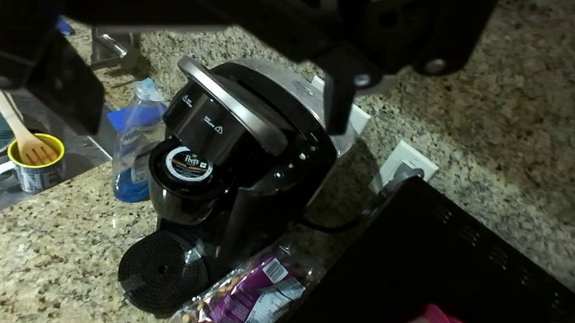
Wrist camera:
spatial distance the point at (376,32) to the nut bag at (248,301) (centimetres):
51.5
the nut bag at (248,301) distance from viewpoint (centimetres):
56.9
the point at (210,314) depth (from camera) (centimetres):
55.6
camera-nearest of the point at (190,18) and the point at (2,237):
point at (190,18)
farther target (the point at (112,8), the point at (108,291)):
point at (108,291)
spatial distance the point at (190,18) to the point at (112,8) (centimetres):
1.7
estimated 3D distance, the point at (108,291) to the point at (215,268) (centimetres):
15.8
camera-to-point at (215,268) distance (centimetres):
65.0
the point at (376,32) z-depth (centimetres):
11.3
